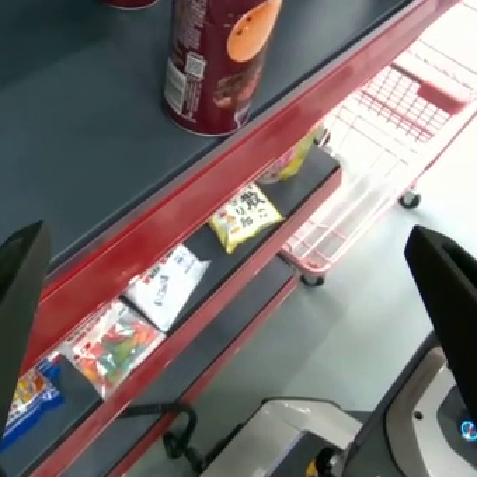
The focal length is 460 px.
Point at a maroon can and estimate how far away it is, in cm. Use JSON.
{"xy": [220, 27], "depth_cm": 26.2}
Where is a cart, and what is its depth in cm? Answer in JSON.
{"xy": [396, 124], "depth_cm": 84.0}
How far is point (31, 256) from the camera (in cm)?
11.0
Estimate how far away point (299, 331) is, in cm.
131.2
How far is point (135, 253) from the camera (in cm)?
29.6
